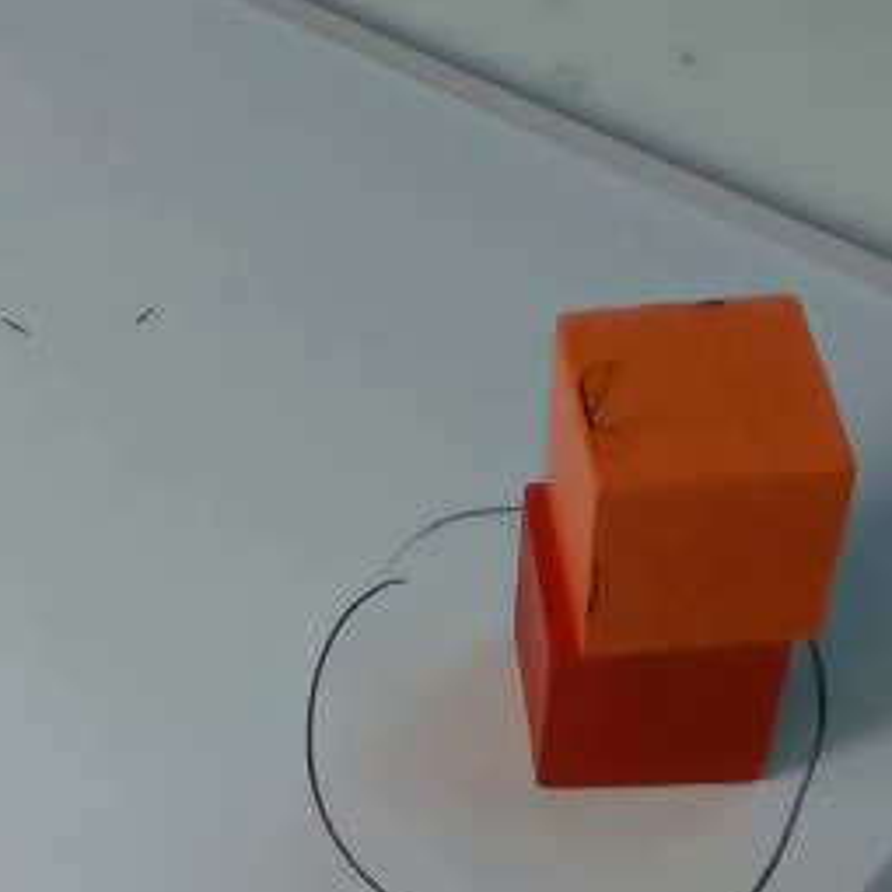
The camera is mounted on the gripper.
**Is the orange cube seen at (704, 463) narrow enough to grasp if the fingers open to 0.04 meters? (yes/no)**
No

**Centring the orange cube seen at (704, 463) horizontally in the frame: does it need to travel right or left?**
Left

